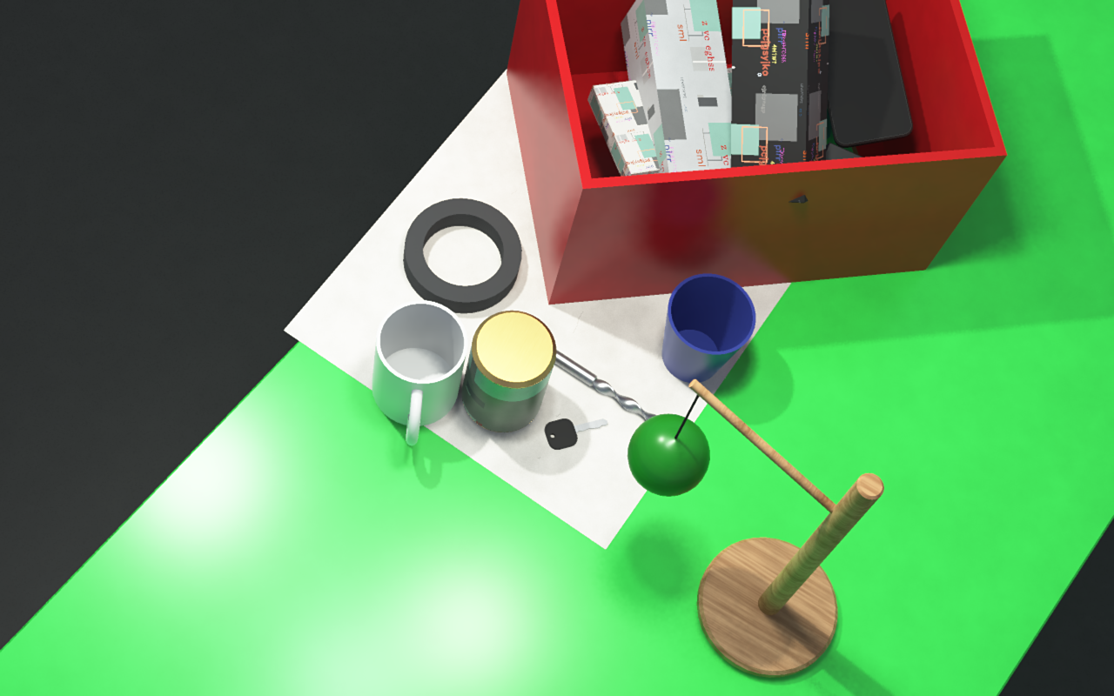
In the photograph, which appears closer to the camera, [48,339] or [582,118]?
[582,118]

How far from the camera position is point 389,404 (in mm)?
1551

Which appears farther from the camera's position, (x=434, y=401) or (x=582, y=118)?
(x=582, y=118)

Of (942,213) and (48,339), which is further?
(48,339)

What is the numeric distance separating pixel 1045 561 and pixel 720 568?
12.26 inches

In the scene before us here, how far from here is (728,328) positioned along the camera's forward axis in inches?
63.67

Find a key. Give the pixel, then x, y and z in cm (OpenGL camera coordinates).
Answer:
[567, 431], at (1.0, -7.7, -159.1)

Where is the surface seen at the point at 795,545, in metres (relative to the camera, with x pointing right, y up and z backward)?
(0.215, -0.178, -1.567)

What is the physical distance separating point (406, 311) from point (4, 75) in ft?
4.794

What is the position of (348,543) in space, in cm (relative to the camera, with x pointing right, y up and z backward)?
(-18.2, -17.1, -152.3)

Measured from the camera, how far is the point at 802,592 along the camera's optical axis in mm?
1546

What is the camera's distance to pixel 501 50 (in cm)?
287.4

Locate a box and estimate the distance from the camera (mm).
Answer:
[681, 81], 1574 mm

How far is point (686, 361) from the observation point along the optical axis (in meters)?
1.581

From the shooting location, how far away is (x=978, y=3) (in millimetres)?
1868

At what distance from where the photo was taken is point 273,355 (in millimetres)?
2592

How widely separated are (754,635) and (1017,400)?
0.367m

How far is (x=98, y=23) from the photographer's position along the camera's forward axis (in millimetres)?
2792

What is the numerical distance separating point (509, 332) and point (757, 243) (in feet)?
0.844
